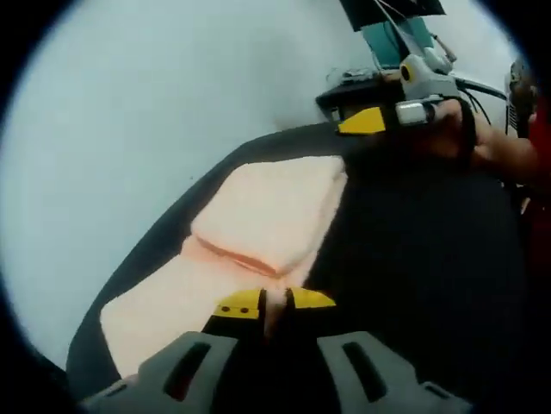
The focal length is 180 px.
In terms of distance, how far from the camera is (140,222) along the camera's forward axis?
0.403 metres

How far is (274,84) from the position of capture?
71.6 cm

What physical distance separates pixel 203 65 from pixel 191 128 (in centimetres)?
26.3

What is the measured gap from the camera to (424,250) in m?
0.107

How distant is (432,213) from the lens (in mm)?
126

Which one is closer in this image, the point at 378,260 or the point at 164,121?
the point at 378,260

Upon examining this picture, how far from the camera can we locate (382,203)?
0.546ft

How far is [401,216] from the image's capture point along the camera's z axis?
14.4 cm

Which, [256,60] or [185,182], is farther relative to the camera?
[256,60]

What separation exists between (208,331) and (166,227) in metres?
0.381

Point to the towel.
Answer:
[258, 216]

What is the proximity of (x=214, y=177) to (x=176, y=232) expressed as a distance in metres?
0.214

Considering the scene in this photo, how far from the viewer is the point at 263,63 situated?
65.0cm

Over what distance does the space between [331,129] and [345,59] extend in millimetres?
1495

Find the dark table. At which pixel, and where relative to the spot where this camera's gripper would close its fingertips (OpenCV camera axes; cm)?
(413, 259), offset (10.5, -1.2, -1.6)

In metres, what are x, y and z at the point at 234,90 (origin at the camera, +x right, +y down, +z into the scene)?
(-0.176, -0.462, 0.589)

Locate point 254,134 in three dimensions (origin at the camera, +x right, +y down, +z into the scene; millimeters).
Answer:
(-103, -298, 694)

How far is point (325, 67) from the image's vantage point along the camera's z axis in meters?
0.996
